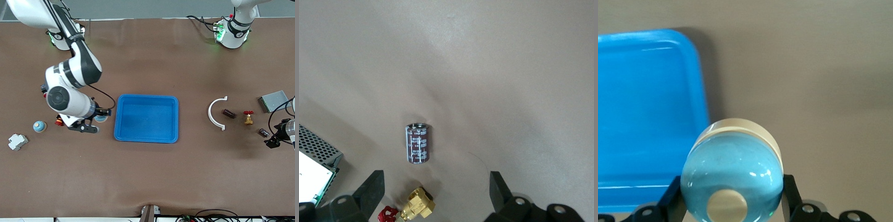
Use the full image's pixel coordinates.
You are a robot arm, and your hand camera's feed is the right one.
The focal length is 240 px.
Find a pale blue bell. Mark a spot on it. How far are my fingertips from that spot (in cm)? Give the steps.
Where the fingertips would meet: pixel (733, 185), depth: about 16.4 cm
Pale blue bell: pixel (732, 175), depth: about 12.0 cm
Forward = object depth - fingertip depth = 12.0 - 16.4 = -4.4 cm
Right of the fingertips: about 0.2 cm
Down from the fingertips: about -2.1 cm
Total distance = sqrt(forward^2 + right^2 + down^2) = sqrt((-4.4)^2 + 0.2^2 + (-2.1)^2) = 4.9 cm
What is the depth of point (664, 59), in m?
0.31
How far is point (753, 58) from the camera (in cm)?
30.4
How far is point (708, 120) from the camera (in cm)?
30.6
